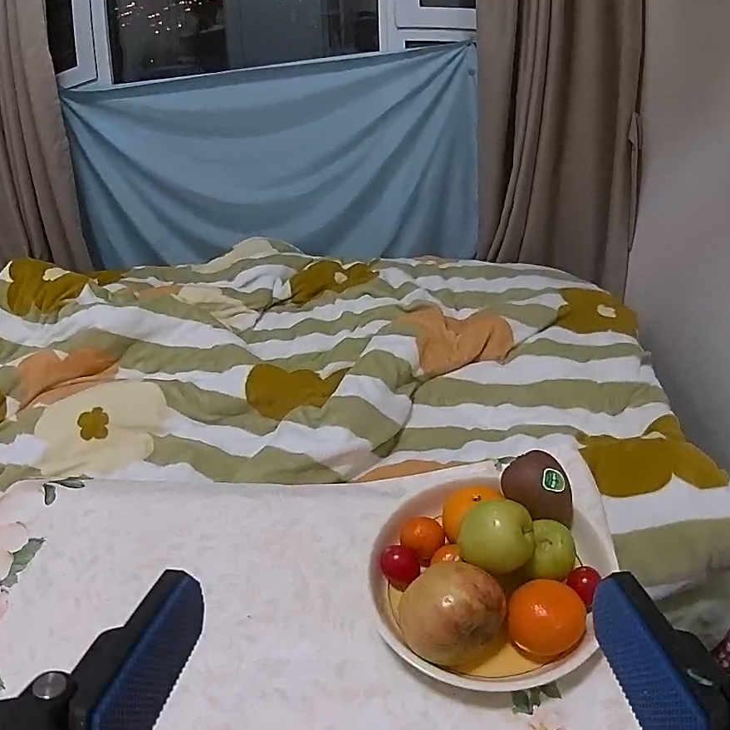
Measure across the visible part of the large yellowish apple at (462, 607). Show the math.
Physical span ~ 7.1 cm
Edges: (416, 654), (493, 577)
Span in pixels = sqrt((493 - 416)**2 + (654 - 577)**2) = 109 px
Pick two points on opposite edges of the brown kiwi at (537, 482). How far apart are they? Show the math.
Physical span ~ 6.3 cm
Edges: (511, 463), (572, 509)
Span in pixels = sqrt((572 - 511)**2 + (509 - 463)**2) = 76 px
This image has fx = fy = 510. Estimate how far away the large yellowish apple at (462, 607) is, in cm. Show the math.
Distance from the camera = focal length * physical span / span in pixels = 510 * 7.1 / 109 = 33.2 cm
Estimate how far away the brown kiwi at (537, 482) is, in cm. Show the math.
Distance from the camera = focal length * physical span / span in pixels = 510 * 6.3 / 76 = 42.3 cm
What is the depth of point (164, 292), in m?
1.067
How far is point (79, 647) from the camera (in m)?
0.348
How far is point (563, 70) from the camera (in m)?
1.020
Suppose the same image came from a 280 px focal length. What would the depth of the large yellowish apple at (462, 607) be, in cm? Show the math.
Distance from the camera = focal length * physical span / span in pixels = 280 * 7.1 / 109 = 18.2 cm
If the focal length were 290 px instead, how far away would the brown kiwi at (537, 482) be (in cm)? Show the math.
Distance from the camera = focal length * physical span / span in pixels = 290 * 6.3 / 76 = 24.0 cm
